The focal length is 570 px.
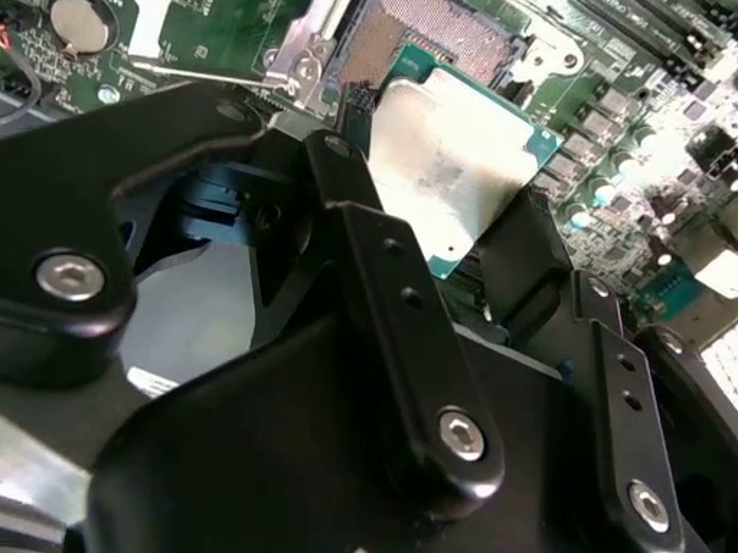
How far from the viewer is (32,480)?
0.064 metres

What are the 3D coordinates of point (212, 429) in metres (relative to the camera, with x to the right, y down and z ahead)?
(-0.017, 0.016, 0.063)

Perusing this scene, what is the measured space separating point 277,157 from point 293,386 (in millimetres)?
57

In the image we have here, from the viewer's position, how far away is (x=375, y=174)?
0.494ft

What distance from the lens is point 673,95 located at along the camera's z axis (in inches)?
8.27

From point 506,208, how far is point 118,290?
0.369 ft

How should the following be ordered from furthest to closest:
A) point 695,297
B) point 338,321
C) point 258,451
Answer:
point 695,297 → point 338,321 → point 258,451

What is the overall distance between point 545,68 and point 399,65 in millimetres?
95

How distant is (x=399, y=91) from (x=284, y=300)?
0.205 feet

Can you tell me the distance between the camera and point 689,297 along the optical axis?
0.255 meters

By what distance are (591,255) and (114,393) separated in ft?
0.765

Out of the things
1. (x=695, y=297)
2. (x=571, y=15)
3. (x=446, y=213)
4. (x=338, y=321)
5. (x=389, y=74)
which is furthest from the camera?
(x=695, y=297)

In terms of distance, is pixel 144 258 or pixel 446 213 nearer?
pixel 144 258

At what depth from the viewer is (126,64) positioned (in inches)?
8.70

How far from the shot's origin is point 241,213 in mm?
110

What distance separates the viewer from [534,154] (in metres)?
0.146

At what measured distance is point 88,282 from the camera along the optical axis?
2.59 inches

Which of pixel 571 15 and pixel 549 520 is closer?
pixel 549 520

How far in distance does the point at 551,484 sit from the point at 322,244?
0.168ft

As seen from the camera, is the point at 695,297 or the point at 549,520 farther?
the point at 695,297

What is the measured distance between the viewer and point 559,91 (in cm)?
21.3

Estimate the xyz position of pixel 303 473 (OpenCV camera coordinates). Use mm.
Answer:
(-7, 22, 63)

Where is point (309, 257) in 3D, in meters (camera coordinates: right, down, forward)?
(-0.010, -0.003, 0.101)
